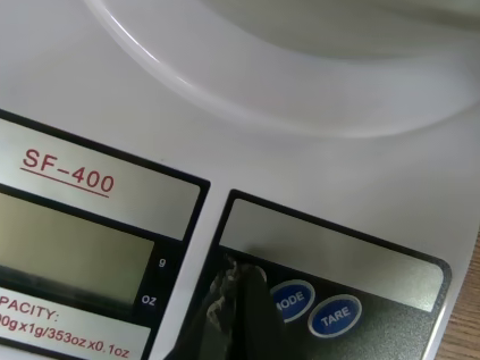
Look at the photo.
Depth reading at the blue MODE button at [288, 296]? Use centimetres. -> 10 centimeters
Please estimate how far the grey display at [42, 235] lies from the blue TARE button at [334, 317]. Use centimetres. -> 8 centimeters
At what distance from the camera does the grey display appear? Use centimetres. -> 9 centimeters
